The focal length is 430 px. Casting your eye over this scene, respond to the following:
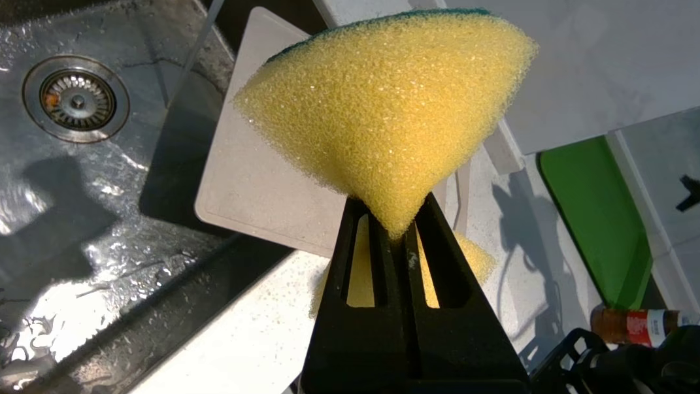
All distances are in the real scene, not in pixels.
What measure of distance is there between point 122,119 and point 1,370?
12.63 inches

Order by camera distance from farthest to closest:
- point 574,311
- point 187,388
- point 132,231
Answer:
point 574,311 > point 132,231 > point 187,388

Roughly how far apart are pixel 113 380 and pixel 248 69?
15.46 inches

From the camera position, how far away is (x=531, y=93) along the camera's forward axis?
634 mm

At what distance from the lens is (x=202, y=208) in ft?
1.295

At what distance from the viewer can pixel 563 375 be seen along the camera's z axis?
584mm

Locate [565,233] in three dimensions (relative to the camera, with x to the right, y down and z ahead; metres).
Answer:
(0.408, 0.070, 0.797)

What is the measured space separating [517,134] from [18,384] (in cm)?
72.8

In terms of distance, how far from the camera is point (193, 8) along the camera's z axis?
0.656m

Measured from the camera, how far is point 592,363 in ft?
1.907

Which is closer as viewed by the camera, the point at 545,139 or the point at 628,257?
the point at 545,139

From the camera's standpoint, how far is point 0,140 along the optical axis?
0.490 meters

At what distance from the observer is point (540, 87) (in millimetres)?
622

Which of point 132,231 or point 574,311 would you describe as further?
point 574,311

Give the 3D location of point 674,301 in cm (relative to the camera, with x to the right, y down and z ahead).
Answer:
(78.0, 25.2, 100.2)

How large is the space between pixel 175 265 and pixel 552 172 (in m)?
0.679

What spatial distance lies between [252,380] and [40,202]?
1.114 feet

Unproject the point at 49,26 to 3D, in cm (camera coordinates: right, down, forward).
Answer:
(-37.9, -21.5, 53.5)

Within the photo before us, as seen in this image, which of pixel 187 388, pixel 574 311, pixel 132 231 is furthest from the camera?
pixel 574 311

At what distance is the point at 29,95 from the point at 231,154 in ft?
0.975

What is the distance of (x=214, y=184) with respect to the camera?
0.407 meters

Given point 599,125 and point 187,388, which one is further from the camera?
point 599,125

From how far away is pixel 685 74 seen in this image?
1.659 feet
